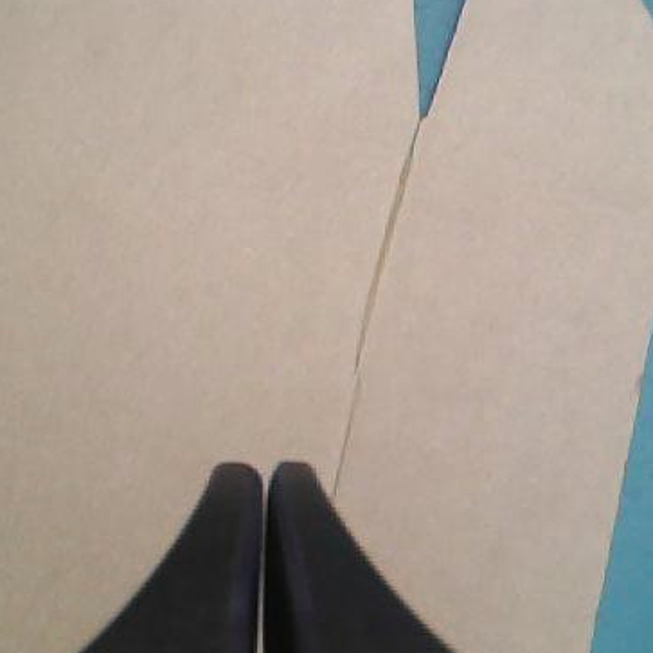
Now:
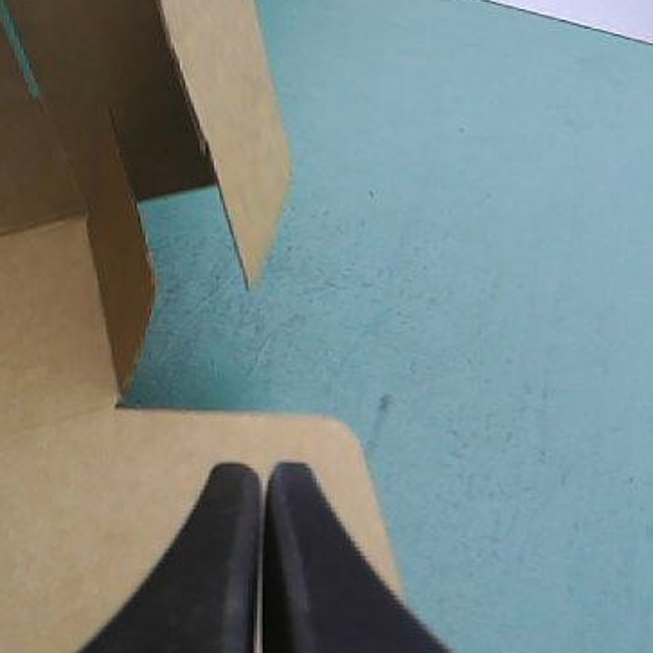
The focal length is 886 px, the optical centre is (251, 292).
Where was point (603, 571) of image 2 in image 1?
out of view
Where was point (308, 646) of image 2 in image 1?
on the gripper
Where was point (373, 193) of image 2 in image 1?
out of view
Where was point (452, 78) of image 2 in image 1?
out of view
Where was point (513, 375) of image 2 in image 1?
out of view
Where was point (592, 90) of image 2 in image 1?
out of view
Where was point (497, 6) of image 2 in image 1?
out of view
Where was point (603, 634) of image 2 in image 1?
out of view
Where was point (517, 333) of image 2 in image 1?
out of view
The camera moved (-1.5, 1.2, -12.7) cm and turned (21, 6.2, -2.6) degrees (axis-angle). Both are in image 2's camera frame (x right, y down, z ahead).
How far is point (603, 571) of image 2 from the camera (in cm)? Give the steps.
Match in image 1: out of view, so can't triangulate
Depth by eye ≈ 44.3 cm
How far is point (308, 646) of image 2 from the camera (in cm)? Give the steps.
Match in image 1: it moves with the camera, so can't triangulate
Depth by eye ≈ 7.7 cm
